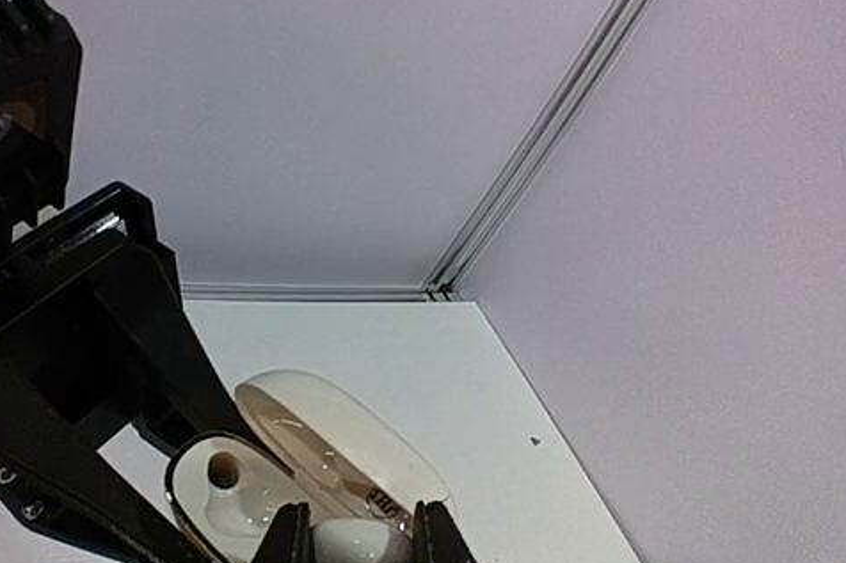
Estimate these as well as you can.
how far left-right is the charging case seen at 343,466 relative to the hand
In m, please. 0.003 left
Would the gripper still be short of the charging case after advancing 0.04 meters in the direction it points? Write 1 for yes and 0 for no. 0
fingertips—the earbud seen at 363,556 distance, in m? Just the number. 0.014
